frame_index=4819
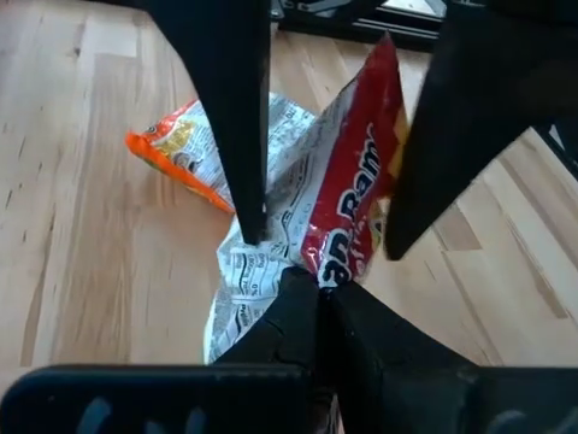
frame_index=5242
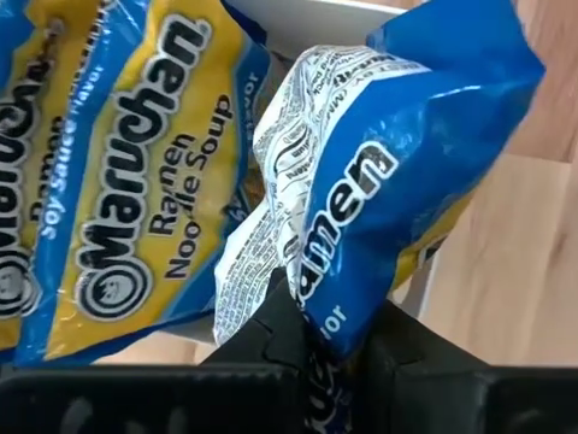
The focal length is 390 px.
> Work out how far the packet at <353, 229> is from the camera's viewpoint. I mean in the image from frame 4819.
About 10 cm from the camera.
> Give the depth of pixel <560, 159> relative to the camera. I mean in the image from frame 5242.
Roughly 19 cm from the viewpoint.
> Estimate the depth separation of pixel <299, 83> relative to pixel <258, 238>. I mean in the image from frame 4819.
28 cm.
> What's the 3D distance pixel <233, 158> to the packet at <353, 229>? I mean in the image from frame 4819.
Close to 4 cm.
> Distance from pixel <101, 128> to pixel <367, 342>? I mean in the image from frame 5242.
Around 9 cm.
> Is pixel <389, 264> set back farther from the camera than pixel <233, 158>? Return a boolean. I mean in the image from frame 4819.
true
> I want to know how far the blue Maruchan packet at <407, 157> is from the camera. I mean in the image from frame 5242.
I'd say 6 cm.
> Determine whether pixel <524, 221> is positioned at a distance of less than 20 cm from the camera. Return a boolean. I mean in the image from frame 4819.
false
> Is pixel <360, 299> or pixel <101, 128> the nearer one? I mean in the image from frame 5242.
It's pixel <360, 299>.
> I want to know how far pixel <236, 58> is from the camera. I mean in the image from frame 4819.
Roughly 8 cm.
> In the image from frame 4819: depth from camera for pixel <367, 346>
About 7 cm.
